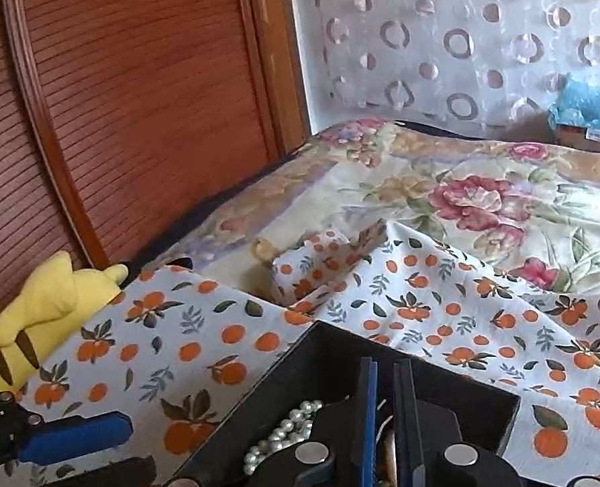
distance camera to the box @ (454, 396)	192 mm.
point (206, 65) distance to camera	1074 mm.
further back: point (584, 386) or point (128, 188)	Point (128, 188).
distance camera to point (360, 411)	93 mm.
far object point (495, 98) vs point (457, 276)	Point (495, 98).
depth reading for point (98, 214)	897 mm.
